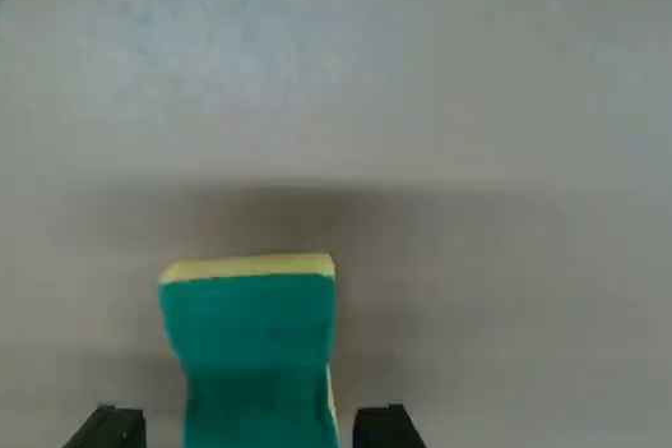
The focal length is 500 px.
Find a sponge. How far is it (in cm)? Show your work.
Position in the image: (248, 321)
Edge pixels: (187, 379), (328, 373)
Size in pixels = sqrt((328 - 187)**2 + (379 - 373)**2) = 141 px
Actual size ~ 5.7 cm
Depth = focal length * actual size / size in pixels = 500 * 5.7 / 141 = 20.2 cm
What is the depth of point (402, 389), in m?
0.228
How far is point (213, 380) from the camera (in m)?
0.199
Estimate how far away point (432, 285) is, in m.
0.216
